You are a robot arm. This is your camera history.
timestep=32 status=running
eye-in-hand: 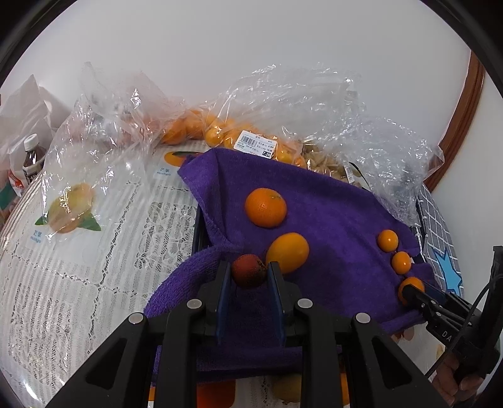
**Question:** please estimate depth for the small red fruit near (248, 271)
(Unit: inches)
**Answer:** 4.3in or so.

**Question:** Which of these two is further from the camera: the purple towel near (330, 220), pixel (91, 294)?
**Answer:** The purple towel near (330, 220) is the farther one.

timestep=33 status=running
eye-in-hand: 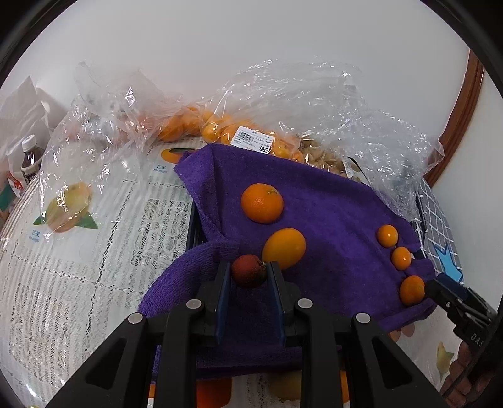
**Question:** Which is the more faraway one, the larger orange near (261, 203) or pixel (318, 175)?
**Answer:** The farther one is pixel (318, 175).

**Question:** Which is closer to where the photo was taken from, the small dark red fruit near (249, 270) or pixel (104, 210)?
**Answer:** The closer one is the small dark red fruit near (249, 270).

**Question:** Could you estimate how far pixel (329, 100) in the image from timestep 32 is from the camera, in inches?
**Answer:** Pixel (329, 100) in the image from timestep 32 sits about 11.6in away.

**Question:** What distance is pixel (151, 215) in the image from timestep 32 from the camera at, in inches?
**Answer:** About 6.6in.

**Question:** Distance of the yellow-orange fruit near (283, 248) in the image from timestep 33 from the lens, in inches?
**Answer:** Close to 5.8in.

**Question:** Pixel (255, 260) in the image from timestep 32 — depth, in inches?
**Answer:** 4.5in, roughly.

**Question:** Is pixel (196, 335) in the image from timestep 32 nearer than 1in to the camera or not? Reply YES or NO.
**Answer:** NO.

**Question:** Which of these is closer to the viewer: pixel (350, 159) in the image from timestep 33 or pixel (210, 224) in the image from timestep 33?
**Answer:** Pixel (210, 224) in the image from timestep 33, by the look of it.

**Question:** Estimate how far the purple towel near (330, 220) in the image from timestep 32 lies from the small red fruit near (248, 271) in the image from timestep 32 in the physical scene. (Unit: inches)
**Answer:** Around 6.8in, point to point.

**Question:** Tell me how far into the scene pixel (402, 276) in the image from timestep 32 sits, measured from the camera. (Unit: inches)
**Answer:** 8.0in or so.

